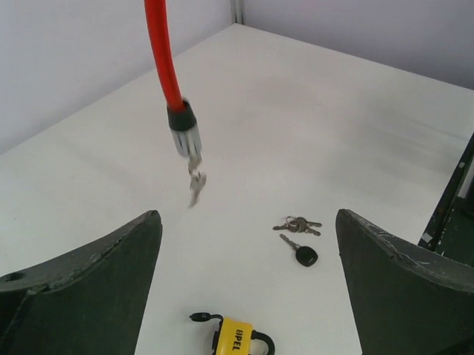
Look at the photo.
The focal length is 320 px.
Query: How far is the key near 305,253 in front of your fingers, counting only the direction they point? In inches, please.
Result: Approx. 4.5 in
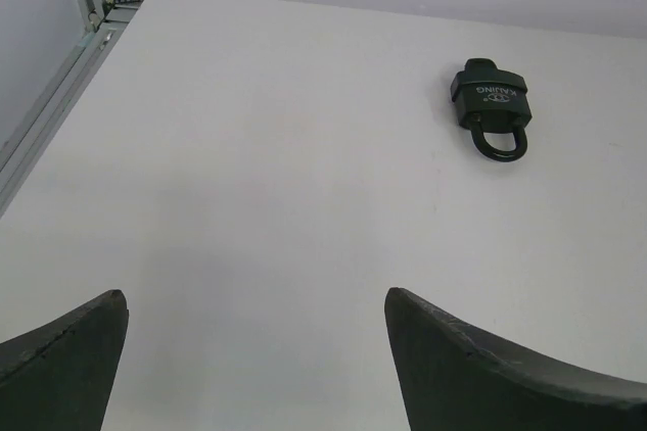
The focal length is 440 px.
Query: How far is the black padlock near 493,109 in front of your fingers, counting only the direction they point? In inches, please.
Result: Approx. 8.5 in
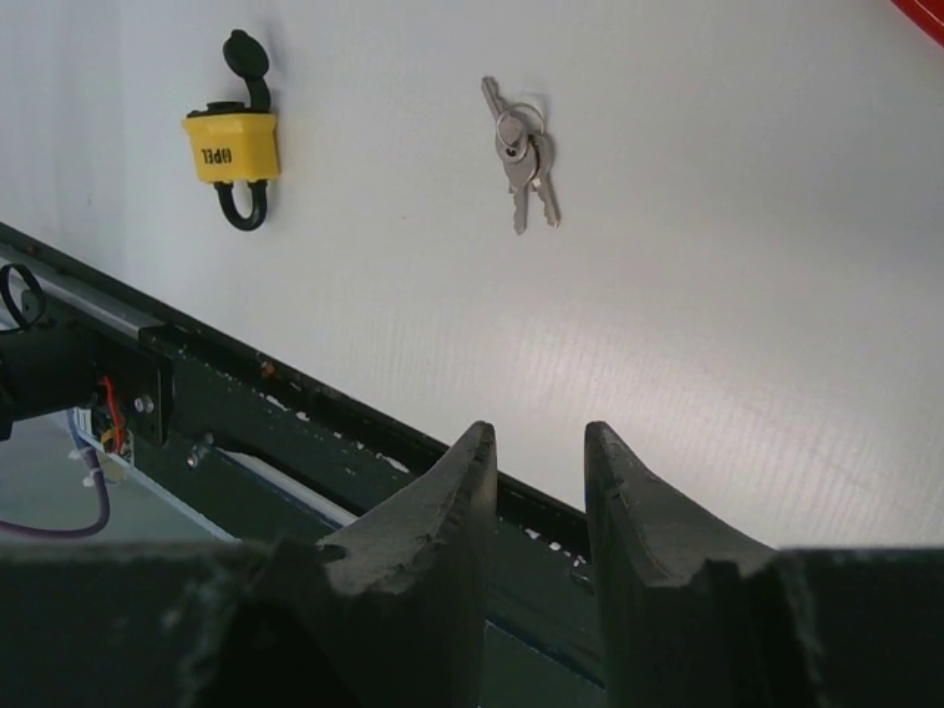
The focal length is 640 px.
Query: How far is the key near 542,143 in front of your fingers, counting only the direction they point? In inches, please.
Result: Approx. 6.2 in
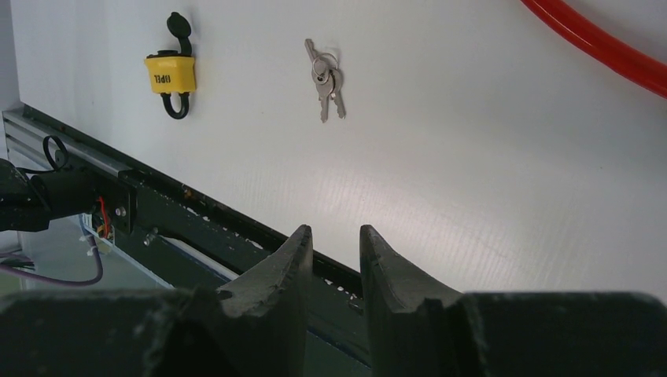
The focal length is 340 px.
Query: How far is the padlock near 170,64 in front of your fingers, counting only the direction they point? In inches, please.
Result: Approx. 8.7 in
